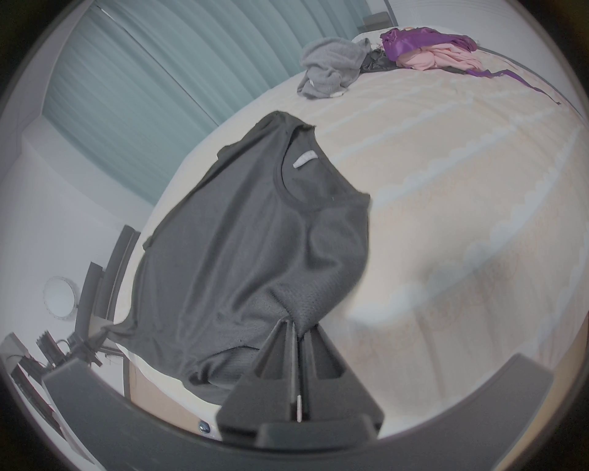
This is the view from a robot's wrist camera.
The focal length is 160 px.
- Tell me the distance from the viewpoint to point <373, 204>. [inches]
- around 4.7 in
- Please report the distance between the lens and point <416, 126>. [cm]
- around 13.0 cm
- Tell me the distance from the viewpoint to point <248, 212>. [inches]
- around 7.6 in
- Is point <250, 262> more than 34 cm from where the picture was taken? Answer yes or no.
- no
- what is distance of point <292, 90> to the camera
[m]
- around 0.467 m
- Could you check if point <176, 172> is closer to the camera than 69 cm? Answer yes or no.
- no
